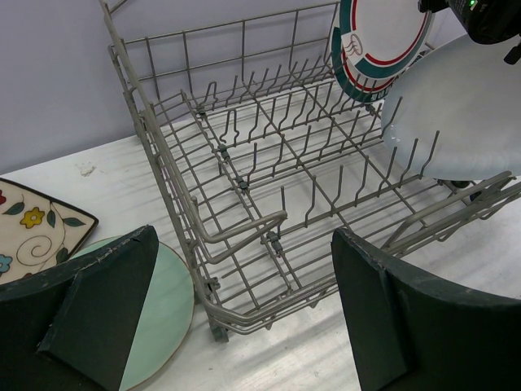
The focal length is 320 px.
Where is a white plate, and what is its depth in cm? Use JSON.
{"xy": [460, 93], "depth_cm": 45.2}
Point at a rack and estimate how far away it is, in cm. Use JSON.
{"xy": [269, 160], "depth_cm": 56.7}
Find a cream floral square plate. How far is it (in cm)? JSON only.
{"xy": [42, 230], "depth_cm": 47.0}
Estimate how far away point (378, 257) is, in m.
0.103
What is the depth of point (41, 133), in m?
0.525
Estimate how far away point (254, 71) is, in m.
0.636
